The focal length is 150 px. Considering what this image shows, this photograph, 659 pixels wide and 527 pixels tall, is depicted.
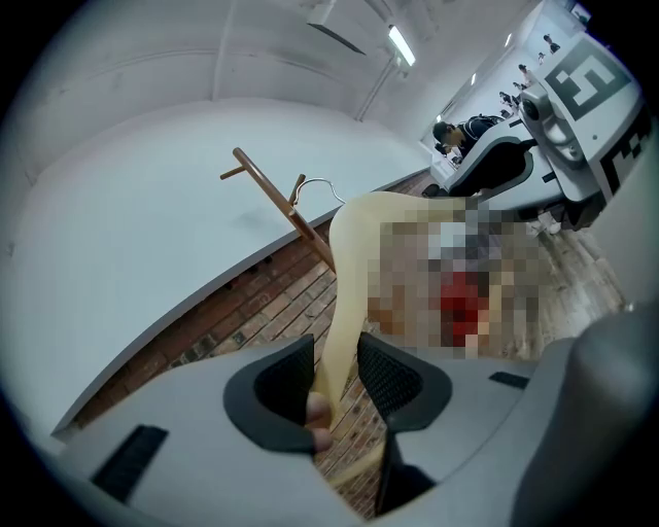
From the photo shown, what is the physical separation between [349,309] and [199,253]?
51.2cm

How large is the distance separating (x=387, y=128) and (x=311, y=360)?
4.288 m

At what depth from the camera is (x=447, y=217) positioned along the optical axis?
14.0 cm

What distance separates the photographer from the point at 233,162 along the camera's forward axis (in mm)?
605

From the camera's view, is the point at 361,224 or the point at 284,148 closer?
the point at 361,224

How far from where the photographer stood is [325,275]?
709 millimetres

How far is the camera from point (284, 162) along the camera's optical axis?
2.478 feet

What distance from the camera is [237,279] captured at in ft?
1.787

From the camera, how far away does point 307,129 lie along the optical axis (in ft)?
3.564

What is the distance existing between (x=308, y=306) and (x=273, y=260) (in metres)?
0.241

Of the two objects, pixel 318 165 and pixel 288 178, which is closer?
pixel 288 178

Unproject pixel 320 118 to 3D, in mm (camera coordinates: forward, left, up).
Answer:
(1372, 117, 1595)

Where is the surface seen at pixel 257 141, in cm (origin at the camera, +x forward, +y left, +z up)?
(75.4, 44.5, 73.0)

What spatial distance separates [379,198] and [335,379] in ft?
0.517

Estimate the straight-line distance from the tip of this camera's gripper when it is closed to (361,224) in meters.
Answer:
0.089

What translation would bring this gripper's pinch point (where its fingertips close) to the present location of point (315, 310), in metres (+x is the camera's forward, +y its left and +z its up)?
(0.510, 0.072, -0.148)

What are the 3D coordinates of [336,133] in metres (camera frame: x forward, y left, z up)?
(1.287, -0.049, 1.277)

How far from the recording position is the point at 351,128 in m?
1.584

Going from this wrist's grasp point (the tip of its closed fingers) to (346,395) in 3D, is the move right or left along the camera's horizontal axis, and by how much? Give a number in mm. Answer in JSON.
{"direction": "right", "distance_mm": 52}

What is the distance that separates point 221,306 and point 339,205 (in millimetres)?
688

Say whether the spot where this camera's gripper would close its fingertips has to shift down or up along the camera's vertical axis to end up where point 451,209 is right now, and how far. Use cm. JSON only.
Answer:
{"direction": "up", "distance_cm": 11.0}

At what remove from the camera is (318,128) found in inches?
46.69

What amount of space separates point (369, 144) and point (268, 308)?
74.90 inches

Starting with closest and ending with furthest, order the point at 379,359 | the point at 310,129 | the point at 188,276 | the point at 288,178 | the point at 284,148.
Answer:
the point at 379,359 < the point at 188,276 < the point at 288,178 < the point at 284,148 < the point at 310,129

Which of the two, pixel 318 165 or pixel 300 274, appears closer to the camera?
pixel 300 274

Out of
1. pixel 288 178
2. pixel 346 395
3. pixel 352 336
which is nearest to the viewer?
pixel 352 336

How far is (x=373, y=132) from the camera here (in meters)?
1.936
